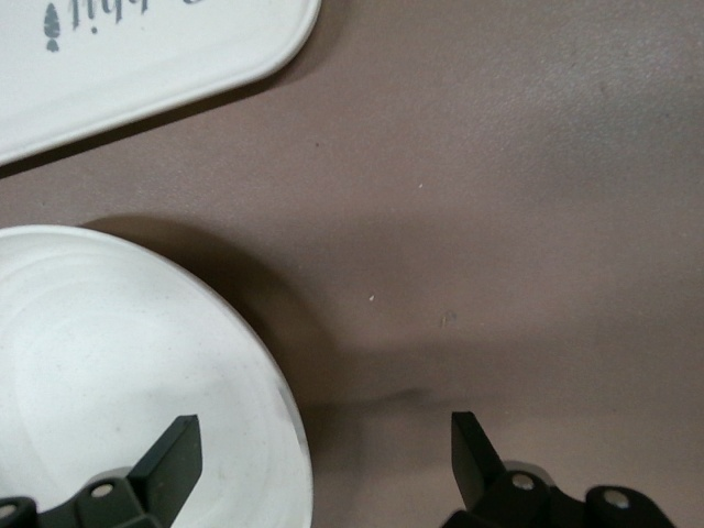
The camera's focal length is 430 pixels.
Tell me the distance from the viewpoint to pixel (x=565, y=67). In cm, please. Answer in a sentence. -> The distance from the camera to pixel (x=565, y=67) is 14 cm.
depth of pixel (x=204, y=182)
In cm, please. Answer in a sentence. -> From the viewpoint of this photo, pixel (x=204, y=182) is 17 cm away.
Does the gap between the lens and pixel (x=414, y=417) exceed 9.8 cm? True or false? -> True.
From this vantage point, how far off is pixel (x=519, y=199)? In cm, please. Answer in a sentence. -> From the look of it, pixel (x=519, y=199) is 16 cm from the camera.
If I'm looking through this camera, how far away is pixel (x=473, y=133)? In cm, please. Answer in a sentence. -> The camera sees pixel (x=473, y=133) at a depth of 15 cm.
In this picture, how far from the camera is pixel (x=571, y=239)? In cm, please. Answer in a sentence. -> The estimated depth of pixel (x=571, y=239) from the camera is 16 cm.
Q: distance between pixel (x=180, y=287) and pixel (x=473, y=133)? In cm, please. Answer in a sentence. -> Measured in 3D, the distance from pixel (x=180, y=287) to pixel (x=473, y=133) is 13 cm.
